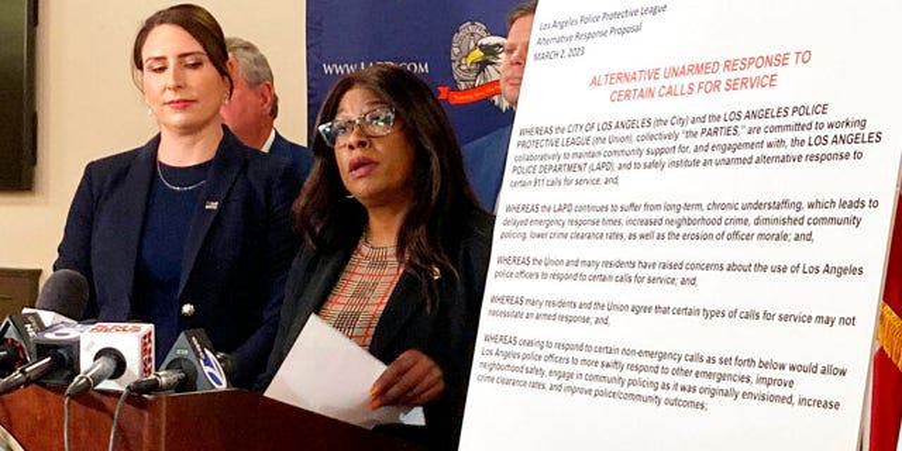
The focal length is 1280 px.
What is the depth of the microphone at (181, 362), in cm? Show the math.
Edges: (125, 388), (229, 381)
True size across the line of sight ~ 16.1 cm
Size in pixels = sqrt((229 - 125)**2 + (388 - 381)**2) = 104 px
Distance = focal length * true size / size in pixels = 1280 * 16.1 / 104 = 198.2 cm
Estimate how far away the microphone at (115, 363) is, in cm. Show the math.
Edges: (65, 394), (153, 325)
True size across the line of sight ~ 17.3 cm
Size in pixels = sqrt((153 - 65)**2 + (394 - 325)**2) = 112 px
Distance = focal length * true size / size in pixels = 1280 * 17.3 / 112 = 197.7 cm
